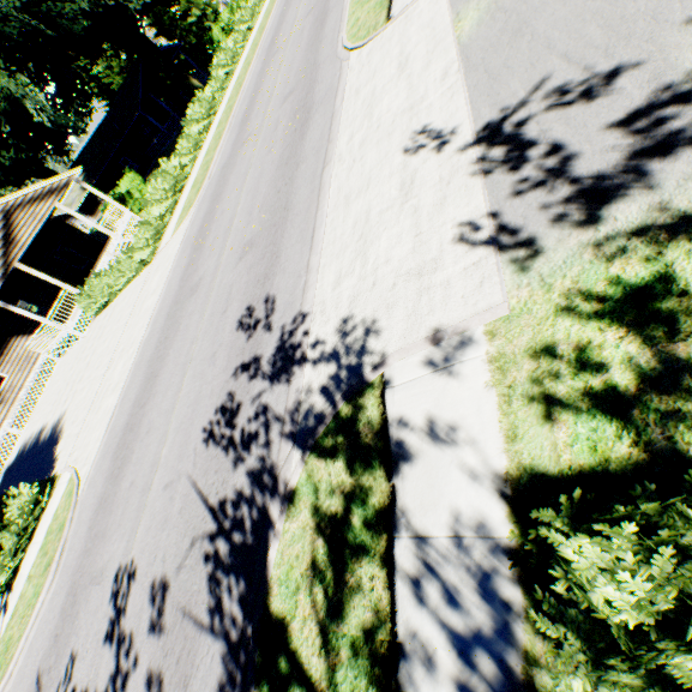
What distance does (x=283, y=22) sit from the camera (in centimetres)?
2290

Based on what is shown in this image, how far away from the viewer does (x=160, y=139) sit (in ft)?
141

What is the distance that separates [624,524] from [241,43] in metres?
38.5

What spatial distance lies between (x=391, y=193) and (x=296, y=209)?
11.3 feet

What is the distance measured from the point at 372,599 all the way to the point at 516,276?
3.66 meters

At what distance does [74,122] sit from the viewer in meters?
45.8

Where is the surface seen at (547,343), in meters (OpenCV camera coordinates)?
(1.96, -0.03, 3.69)

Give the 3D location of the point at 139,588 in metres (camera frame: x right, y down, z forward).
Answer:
(-3.67, 4.30, 7.03)

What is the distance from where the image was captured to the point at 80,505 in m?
11.0

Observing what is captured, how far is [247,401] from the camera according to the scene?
23.3 feet

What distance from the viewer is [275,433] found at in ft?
20.1

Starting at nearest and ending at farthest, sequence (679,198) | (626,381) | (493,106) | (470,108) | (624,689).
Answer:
(624,689) < (626,381) < (679,198) < (493,106) < (470,108)

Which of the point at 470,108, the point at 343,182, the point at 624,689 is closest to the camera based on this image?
the point at 624,689

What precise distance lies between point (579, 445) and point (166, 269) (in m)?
16.6

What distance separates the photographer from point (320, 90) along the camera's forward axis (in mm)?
11995

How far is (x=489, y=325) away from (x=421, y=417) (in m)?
1.25

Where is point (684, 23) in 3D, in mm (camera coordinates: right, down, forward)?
(3735, -3567, 4065)

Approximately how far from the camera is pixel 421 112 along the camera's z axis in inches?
279

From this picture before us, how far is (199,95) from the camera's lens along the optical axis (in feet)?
81.0

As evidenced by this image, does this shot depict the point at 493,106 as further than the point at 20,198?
No

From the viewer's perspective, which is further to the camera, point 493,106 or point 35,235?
point 35,235

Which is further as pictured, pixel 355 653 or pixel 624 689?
pixel 355 653

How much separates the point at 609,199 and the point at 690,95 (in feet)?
4.09
